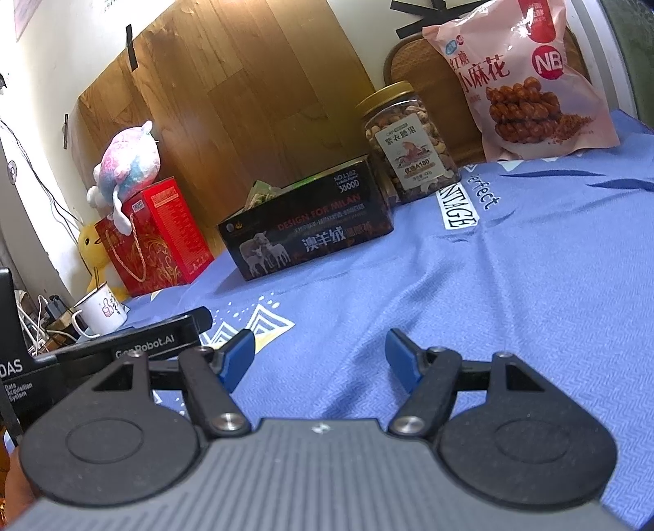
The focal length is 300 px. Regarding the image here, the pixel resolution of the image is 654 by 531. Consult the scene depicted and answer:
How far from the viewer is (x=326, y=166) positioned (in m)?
0.51

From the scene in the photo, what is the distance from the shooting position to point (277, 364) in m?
0.20

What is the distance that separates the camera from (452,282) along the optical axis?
190mm

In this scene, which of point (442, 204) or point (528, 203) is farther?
point (442, 204)

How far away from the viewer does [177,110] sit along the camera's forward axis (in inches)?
19.92

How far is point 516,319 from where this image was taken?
136 millimetres

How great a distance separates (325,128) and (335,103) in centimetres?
4.7

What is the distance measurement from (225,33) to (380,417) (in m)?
0.59

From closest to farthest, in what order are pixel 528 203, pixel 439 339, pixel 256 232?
1. pixel 439 339
2. pixel 528 203
3. pixel 256 232

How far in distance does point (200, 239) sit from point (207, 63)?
0.35 meters

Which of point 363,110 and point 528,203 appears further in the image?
point 363,110

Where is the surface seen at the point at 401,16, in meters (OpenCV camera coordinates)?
(0.131, -0.400, 0.358)

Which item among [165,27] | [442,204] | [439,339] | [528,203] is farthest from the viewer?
[165,27]

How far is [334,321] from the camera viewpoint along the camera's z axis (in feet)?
0.72

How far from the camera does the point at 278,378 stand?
19.0 cm

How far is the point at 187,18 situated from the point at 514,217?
627mm

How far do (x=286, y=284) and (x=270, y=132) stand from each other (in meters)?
0.31

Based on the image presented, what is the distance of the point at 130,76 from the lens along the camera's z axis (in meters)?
0.48

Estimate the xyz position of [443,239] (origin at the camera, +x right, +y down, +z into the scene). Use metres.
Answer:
(0.103, -0.019, 0.237)

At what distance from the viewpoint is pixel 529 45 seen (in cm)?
21.7

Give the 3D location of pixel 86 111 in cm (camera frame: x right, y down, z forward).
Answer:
(-59.7, -38.6, 52.6)

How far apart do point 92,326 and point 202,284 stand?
26.3 centimetres
